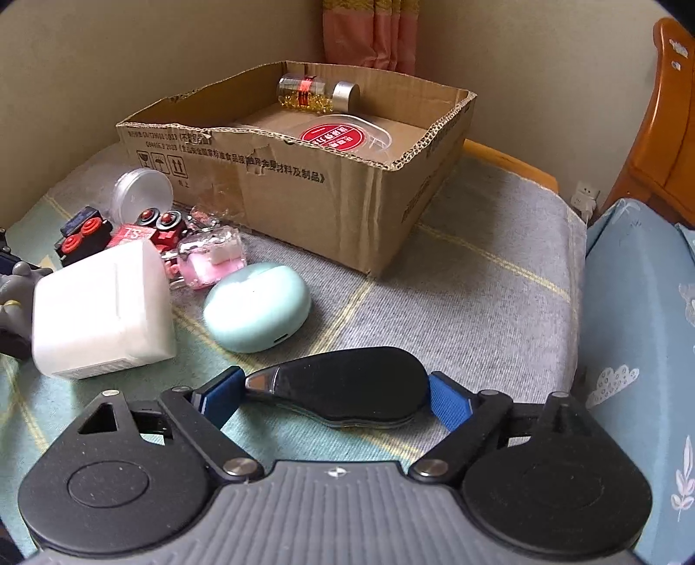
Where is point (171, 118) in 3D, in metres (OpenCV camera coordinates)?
(-0.161, -0.175, 0.249)

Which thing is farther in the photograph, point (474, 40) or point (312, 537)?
point (474, 40)

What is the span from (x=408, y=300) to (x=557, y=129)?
97.8 centimetres

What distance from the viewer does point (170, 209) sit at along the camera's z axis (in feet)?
0.762

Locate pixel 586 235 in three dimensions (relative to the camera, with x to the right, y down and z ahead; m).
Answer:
(0.273, -0.068, 0.271)

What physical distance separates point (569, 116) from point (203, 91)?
3.232 feet

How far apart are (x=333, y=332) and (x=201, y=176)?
13.9 cm

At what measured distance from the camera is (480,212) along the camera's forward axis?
248 mm

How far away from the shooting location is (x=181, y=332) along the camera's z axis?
171mm

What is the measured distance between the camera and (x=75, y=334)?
122 mm

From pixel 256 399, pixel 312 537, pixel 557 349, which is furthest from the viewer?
pixel 557 349

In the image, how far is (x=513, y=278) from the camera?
0.667ft

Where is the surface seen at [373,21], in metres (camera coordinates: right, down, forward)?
(0.086, -0.646, 0.544)

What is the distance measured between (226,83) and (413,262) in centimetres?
28.4

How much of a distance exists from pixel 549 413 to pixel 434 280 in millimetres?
134

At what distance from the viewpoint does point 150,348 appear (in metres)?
0.135

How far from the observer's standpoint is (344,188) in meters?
0.152

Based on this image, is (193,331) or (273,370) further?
(193,331)

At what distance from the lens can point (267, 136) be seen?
0.150m

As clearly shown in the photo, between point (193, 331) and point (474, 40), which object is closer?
point (193, 331)

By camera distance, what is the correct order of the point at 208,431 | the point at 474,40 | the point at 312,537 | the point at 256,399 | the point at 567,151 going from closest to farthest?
the point at 312,537 < the point at 208,431 < the point at 256,399 < the point at 474,40 < the point at 567,151

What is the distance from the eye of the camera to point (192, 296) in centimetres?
18.7

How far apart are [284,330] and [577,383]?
2.050ft
